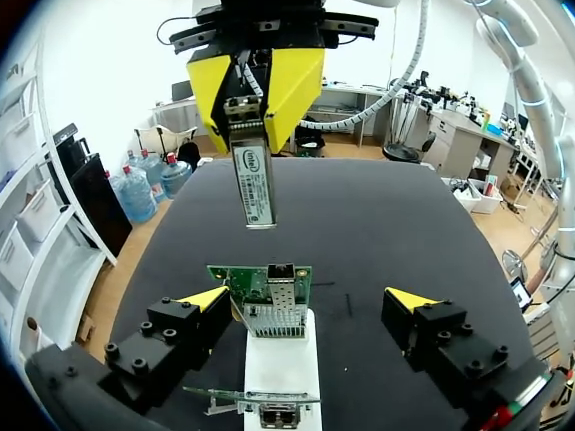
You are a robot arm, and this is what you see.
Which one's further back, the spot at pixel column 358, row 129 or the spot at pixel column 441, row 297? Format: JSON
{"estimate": "spot at pixel column 358, row 129"}
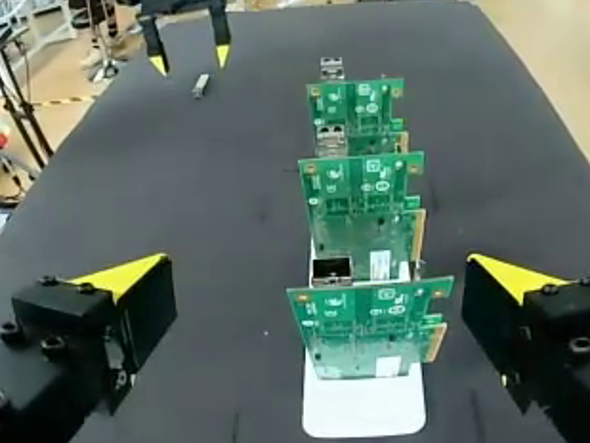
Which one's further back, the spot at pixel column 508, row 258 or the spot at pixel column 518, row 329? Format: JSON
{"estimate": "spot at pixel column 508, row 258"}
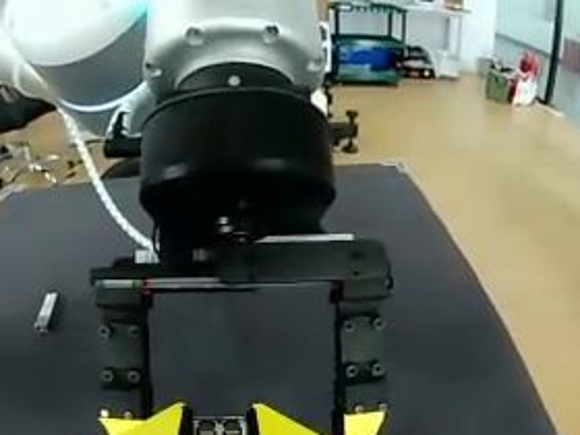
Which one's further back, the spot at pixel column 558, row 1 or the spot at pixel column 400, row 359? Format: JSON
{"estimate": "spot at pixel column 558, row 1"}
